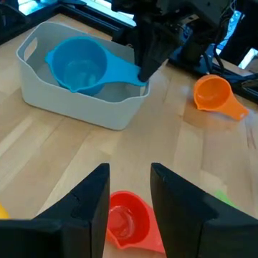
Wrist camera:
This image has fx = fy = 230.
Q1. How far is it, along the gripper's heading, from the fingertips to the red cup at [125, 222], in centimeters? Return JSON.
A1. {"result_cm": 12.3}

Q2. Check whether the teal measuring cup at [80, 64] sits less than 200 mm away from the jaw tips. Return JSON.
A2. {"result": false}

